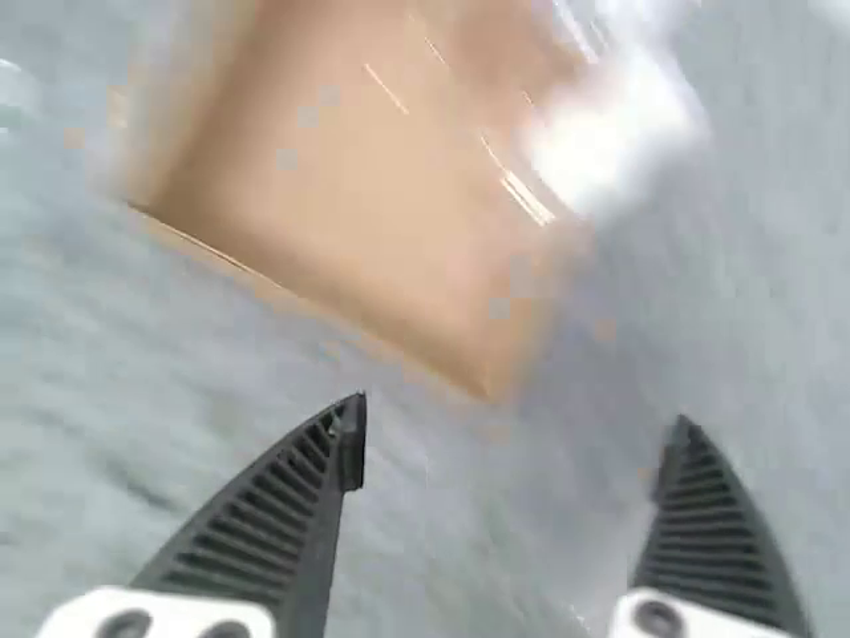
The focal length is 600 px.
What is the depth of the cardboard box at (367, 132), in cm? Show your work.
Real size ≈ 19.3 cm
Opposite edges: (177, 34), (564, 234)
Apparent size = √((564 - 177)² + (234 - 34)²) = 436 px
Depth = focal length × real size / apparent size = 600 × 19.3 / 436 = 26.6 cm
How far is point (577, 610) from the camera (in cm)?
27.5
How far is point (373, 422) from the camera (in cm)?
26.4
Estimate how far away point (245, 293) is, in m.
0.258
